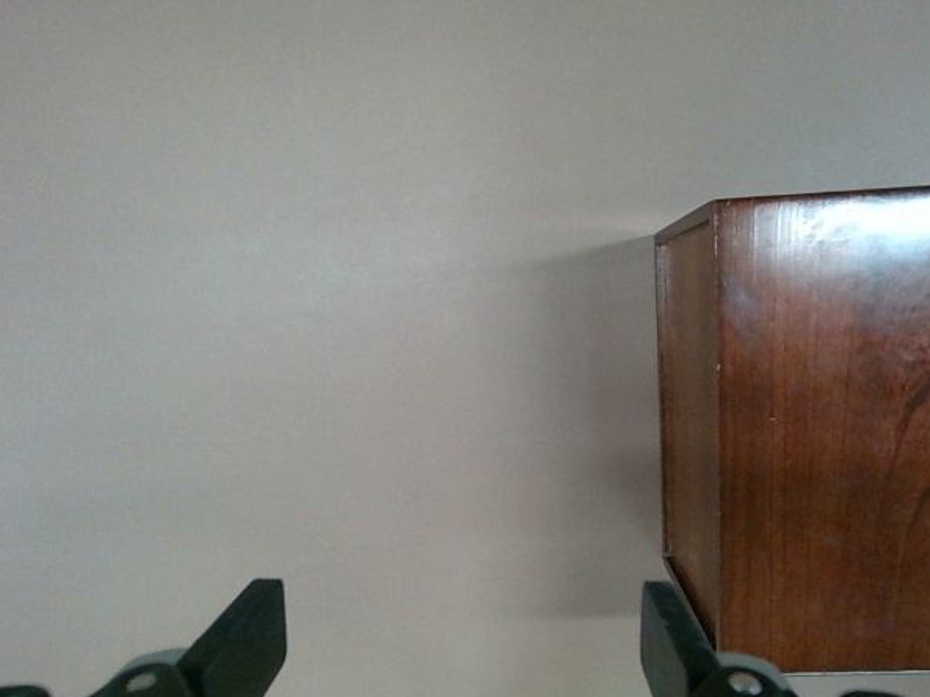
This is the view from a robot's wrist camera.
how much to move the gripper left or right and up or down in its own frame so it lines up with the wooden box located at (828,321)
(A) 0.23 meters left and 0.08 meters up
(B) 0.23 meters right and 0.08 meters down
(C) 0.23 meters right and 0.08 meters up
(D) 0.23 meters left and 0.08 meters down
(C)
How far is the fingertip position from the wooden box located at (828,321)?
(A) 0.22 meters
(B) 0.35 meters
(B)
